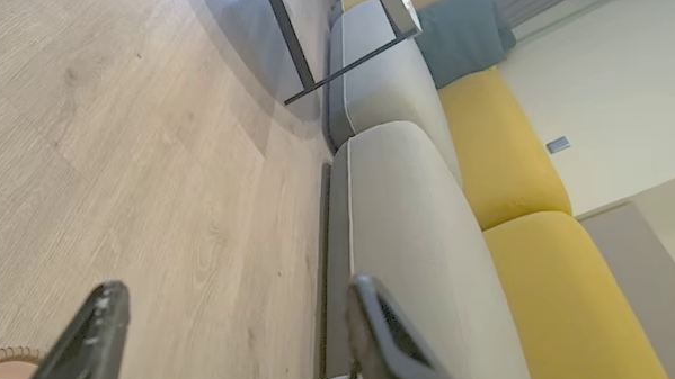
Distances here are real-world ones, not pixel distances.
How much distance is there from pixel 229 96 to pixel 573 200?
1.79m

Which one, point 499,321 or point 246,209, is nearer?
point 246,209

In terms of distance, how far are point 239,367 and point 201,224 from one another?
279 millimetres

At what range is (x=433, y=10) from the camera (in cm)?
307.8

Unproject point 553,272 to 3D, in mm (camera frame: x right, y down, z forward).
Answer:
(706, 279, 1927)

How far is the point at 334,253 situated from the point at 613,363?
0.84 meters

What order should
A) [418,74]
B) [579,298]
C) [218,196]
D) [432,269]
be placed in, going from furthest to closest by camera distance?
[418,74] > [579,298] > [432,269] > [218,196]

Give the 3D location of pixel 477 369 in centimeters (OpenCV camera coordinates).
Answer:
(25.0, 32.9, 102.8)

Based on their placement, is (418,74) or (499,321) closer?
(499,321)

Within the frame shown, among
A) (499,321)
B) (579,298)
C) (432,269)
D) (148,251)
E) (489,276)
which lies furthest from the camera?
(579,298)

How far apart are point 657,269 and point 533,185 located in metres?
0.53

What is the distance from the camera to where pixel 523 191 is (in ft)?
7.42

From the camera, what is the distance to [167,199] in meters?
0.96

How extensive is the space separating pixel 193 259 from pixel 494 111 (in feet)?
7.06

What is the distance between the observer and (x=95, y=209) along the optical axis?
0.78 metres

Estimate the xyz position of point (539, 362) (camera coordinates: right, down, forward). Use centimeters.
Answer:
(58.5, 51.2, 168.5)

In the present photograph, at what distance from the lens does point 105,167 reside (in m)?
0.84

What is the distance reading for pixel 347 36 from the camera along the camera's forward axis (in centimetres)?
265.6

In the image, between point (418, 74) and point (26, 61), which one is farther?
point (418, 74)

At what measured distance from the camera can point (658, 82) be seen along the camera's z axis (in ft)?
9.74

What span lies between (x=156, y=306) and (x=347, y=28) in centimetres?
220.4

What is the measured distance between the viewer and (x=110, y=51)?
100.7cm

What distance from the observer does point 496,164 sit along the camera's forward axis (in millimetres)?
2444
